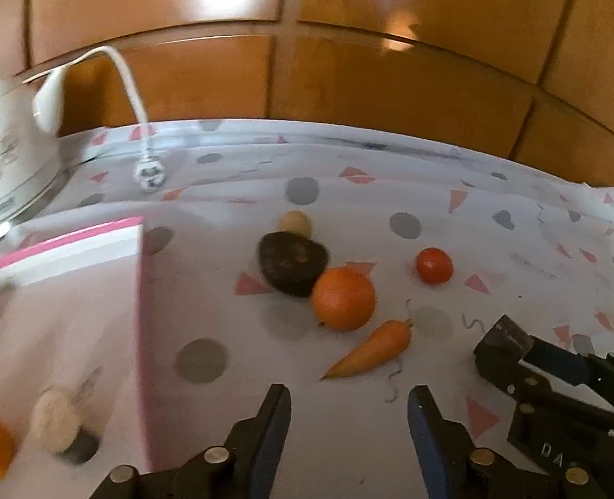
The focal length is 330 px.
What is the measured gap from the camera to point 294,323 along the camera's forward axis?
19.7 cm

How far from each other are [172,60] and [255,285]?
0.336 metres

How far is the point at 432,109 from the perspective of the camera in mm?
419

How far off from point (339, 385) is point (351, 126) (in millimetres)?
352

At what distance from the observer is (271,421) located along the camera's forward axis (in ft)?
0.298

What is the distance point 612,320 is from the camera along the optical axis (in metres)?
0.235

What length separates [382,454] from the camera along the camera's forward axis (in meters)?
0.137

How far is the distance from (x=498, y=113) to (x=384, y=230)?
1.060ft

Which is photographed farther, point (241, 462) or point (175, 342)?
point (175, 342)

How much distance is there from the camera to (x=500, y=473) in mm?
53

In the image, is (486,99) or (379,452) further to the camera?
(486,99)

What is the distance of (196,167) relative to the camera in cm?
34.8

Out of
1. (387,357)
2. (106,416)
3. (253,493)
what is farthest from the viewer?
(387,357)

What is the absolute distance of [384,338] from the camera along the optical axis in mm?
179

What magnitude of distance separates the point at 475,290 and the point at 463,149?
28.2cm

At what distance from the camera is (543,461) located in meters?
0.084

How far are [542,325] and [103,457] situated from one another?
0.326 meters

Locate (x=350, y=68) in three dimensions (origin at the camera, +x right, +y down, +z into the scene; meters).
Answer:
(0.049, -0.241, 0.382)

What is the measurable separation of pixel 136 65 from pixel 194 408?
41.9cm

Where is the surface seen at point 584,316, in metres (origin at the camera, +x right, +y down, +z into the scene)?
(0.275, 0.054, 0.235)

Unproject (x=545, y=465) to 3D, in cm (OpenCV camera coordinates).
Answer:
(9.3, 8.2, 8.2)

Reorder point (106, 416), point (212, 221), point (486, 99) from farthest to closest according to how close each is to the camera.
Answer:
point (486, 99)
point (212, 221)
point (106, 416)
